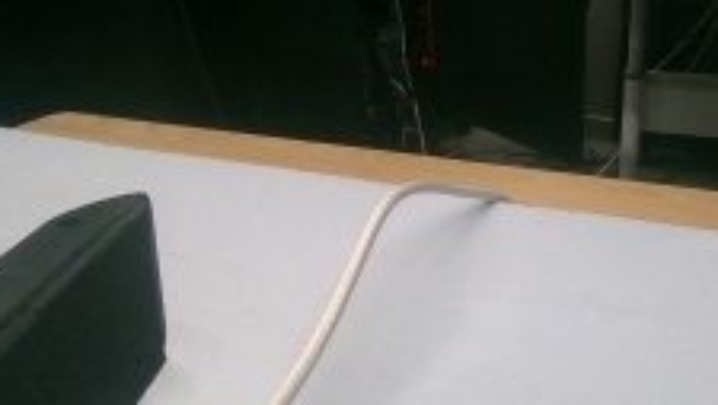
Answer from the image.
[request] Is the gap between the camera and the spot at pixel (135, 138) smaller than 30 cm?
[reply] No
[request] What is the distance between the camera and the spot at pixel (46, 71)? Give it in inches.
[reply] About 53.2 in
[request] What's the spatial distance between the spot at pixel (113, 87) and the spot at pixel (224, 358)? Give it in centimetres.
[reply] About 129.4 cm
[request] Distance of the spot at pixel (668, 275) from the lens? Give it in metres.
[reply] About 0.352 m
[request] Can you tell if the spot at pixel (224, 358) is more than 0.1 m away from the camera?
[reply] Yes
